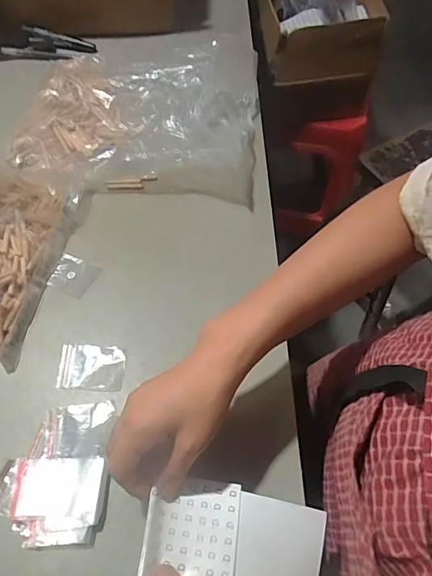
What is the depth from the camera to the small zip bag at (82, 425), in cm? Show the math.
Edges: (47, 423), (115, 423)
Physical size parallel to the image plane ≈ 6.8 cm
Size in pixels = 115 - 47 = 68 px
Focal length ≈ 450 px
Distance from the camera = focal length * physical size / size in pixels = 450 * 6.8 / 68 = 45.0 cm
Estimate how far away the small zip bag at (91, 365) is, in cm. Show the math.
Edges: (58, 368), (125, 368)
Physical size parallel to the image plane ≈ 7.3 cm
Size in pixels = 125 - 58 = 67 px
Distance from the camera = focal length * physical size / size in pixels = 450 * 7.3 / 67 = 49.0 cm
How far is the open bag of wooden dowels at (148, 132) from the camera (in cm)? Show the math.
Edges: (12, 139), (254, 139)
Physical size parallel to the image plane ≈ 35.0 cm
Size in pixels = 254 - 12 = 242 px
Distance from the camera = focal length * physical size / size in pixels = 450 * 35.0 / 242 = 65.1 cm
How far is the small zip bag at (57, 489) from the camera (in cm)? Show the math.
Edges: (13, 493), (103, 493)
Physical size parallel to the image plane ≈ 8.5 cm
Size in pixels = 103 - 13 = 90 px
Distance from the camera = focal length * physical size / size in pixels = 450 * 8.5 / 90 = 42.5 cm
